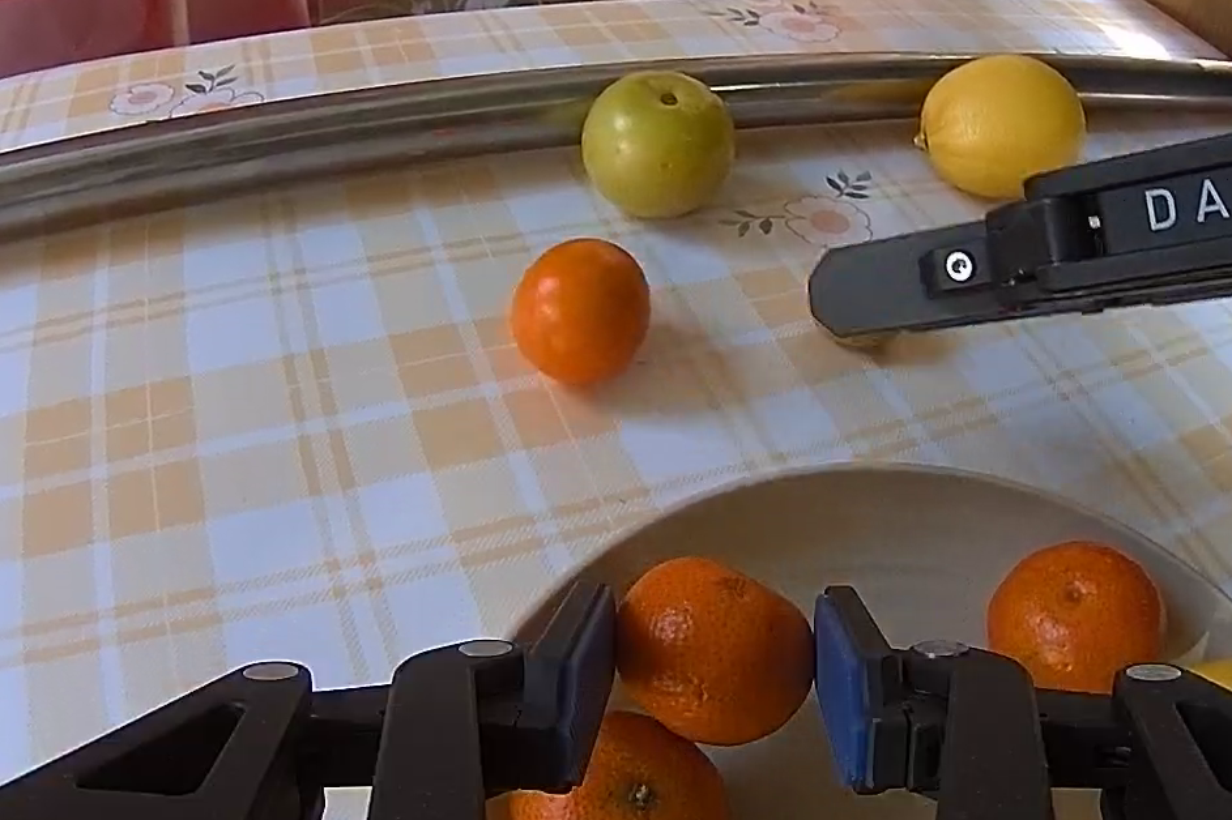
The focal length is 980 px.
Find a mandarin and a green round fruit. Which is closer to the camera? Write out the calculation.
Mandarin: at (715, 654), depth ~ 13.5 cm
Green round fruit: at (657, 136), depth ~ 28.9 cm
Comparison: 13.5 < 28.9
Closer: mandarin
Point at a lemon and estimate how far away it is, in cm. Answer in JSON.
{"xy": [998, 118], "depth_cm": 32.7}
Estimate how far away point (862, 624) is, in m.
0.127
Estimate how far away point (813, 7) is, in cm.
47.3
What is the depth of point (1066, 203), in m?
0.139
